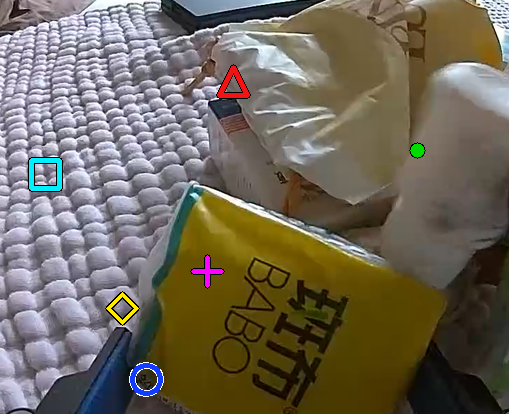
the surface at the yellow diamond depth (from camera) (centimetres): 13
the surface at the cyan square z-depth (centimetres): 18
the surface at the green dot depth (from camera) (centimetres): 9
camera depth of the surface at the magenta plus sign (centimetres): 10
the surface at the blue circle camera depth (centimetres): 10
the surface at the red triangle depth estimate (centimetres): 15
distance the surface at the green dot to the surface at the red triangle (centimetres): 8
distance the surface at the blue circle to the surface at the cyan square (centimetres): 12
